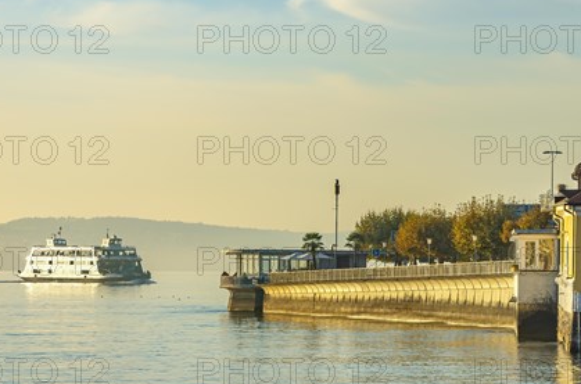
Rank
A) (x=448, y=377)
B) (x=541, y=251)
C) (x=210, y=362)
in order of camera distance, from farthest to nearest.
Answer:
1. (x=541, y=251)
2. (x=210, y=362)
3. (x=448, y=377)

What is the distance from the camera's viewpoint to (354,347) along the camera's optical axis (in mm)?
70160

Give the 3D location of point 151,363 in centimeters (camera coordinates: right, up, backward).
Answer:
(-553, -686, -6145)

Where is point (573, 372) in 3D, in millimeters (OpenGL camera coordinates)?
(9481, -6044, -51218)

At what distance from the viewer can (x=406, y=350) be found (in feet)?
217

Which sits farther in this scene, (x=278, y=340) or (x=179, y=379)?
(x=278, y=340)

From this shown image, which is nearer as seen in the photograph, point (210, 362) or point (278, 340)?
point (210, 362)

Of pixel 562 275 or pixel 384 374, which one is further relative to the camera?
pixel 562 275

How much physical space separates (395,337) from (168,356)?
15735 mm

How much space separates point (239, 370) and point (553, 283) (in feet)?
63.0

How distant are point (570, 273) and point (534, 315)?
36.0 feet

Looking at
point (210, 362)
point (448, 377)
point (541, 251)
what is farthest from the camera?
point (541, 251)

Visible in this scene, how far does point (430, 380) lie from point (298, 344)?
23.2 meters

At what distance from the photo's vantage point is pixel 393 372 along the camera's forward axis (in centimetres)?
5426

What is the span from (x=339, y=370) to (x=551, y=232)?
20.9 m

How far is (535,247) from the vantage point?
242 feet

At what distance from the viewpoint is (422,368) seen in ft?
183

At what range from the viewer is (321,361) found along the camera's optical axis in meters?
60.6

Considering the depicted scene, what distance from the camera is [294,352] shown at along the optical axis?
219ft

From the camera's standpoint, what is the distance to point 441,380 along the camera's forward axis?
50686 mm

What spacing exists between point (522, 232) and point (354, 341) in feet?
32.1

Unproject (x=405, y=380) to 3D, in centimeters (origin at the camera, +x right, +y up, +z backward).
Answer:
(382, -627, -5091)

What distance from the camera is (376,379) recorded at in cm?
5146
